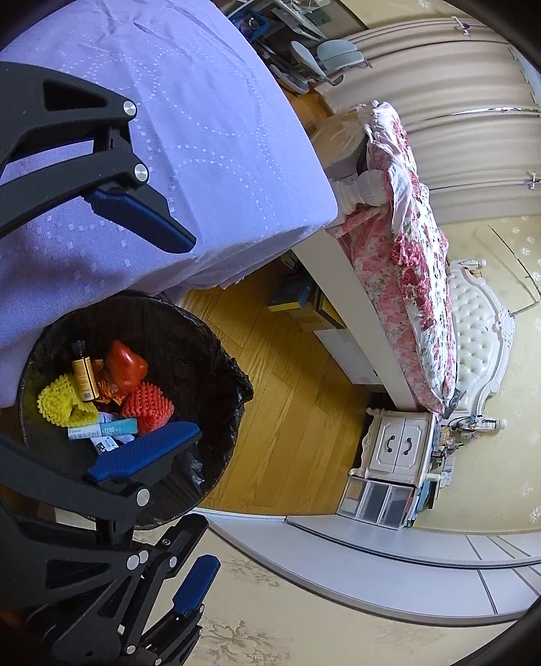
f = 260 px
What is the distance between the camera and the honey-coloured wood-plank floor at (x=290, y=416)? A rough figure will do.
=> 115 cm.
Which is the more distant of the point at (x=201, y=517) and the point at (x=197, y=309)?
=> The point at (x=197, y=309).
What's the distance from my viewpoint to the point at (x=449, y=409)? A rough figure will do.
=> 145 cm.
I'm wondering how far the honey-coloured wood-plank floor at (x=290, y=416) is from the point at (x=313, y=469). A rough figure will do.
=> 42 cm.
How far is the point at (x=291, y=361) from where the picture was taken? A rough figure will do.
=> 117 cm.
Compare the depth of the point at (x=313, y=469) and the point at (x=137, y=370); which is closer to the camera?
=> The point at (x=137, y=370).
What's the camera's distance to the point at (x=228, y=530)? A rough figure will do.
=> 68 cm.
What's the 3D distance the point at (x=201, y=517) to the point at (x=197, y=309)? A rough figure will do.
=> 75 cm.
